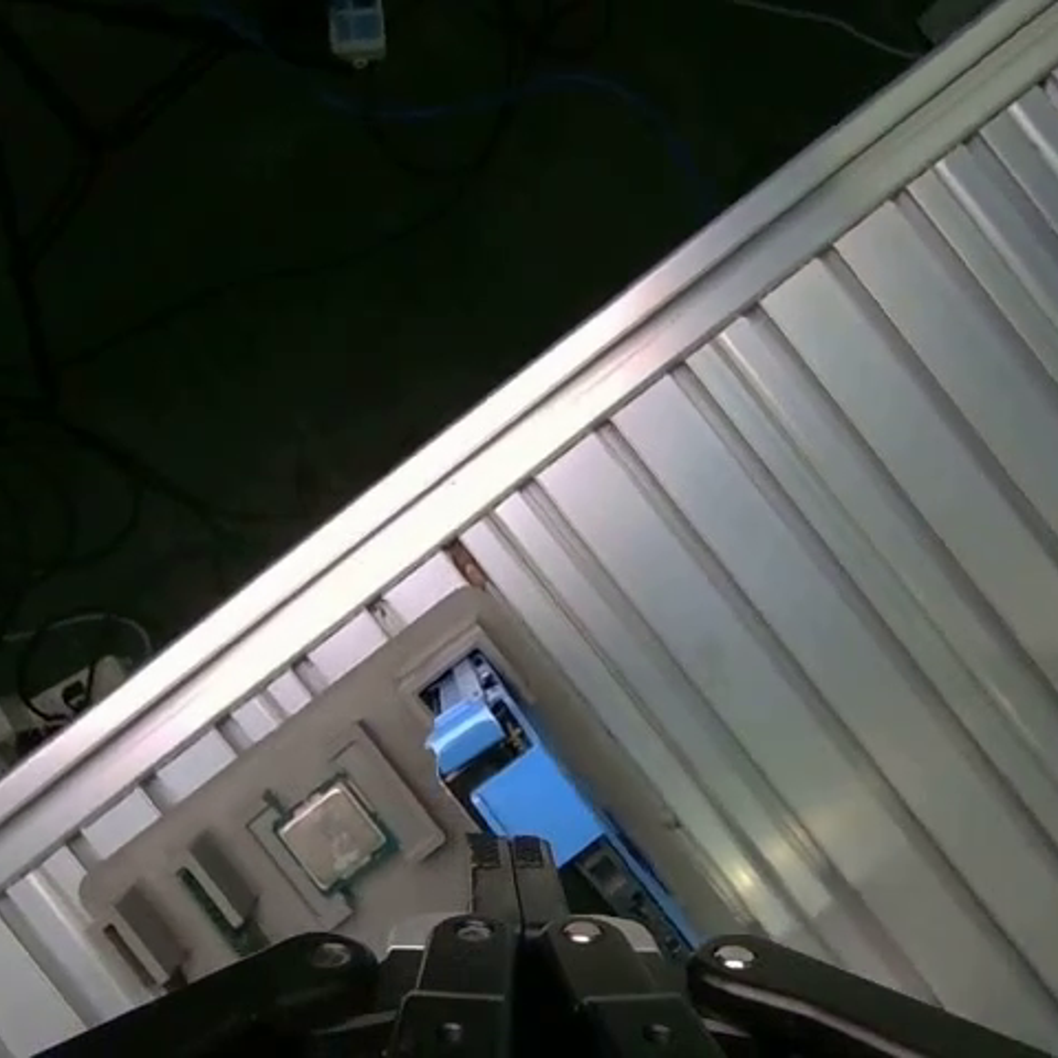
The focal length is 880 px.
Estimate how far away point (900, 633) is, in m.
0.365
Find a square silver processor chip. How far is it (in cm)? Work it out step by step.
Position in the image: (331, 832)
Endpoints: (306, 803), (358, 868)
Size in pixels = √((358 − 306)² + (868 − 803)²) = 83 px
Physical size ≈ 3.3 cm
Distance = focal length × physical size / size in pixels = 880 × 3.3 / 83 = 35.0 cm
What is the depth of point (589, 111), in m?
1.208
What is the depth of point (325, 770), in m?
0.347
